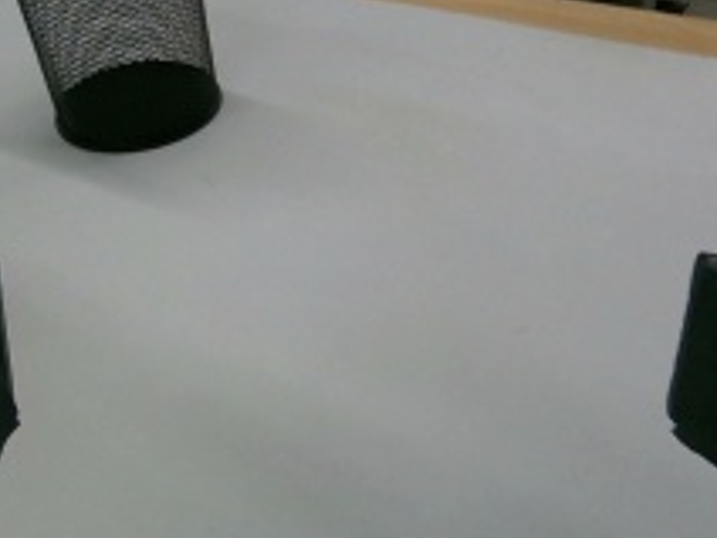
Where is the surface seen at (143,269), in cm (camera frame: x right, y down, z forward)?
(-8.0, 0.0, 26.7)

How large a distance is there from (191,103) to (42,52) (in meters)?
0.068

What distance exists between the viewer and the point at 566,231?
280 mm

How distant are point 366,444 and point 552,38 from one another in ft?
0.904

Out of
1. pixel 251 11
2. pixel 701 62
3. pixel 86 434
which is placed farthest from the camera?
pixel 251 11

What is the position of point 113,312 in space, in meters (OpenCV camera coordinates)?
(-0.086, 0.015, 0.250)

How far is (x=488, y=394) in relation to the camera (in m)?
0.224

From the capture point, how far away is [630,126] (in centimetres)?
33.3

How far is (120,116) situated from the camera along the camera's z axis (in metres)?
0.316

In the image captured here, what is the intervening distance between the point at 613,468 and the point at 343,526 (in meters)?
0.074

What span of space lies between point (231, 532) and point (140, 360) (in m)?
0.069

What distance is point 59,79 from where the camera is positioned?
309 millimetres

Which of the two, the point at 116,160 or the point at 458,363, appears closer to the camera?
the point at 458,363

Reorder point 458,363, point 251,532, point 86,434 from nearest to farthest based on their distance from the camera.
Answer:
point 251,532 < point 86,434 < point 458,363

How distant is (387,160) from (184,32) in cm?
10.5

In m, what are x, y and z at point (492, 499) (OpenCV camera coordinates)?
(0.034, 0.060, 0.199)

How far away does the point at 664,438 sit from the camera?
21.3cm

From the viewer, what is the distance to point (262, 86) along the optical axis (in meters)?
0.372

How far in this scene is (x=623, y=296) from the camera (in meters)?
0.254

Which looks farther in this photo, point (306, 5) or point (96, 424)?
point (306, 5)

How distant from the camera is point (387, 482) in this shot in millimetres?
202

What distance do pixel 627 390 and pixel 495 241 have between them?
0.074m

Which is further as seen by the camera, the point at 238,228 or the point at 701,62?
the point at 701,62
